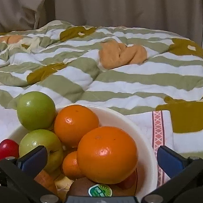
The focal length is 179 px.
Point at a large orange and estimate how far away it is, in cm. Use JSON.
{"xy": [107, 154], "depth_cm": 14.2}
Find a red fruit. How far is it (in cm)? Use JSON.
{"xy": [7, 149], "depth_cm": 19.2}
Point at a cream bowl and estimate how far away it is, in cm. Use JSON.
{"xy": [143, 139], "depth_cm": 20.5}
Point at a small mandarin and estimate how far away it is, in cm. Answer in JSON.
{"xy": [72, 165], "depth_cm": 17.9}
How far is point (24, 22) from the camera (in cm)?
122.6
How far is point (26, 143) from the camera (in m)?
0.192
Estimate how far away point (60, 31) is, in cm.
106.5
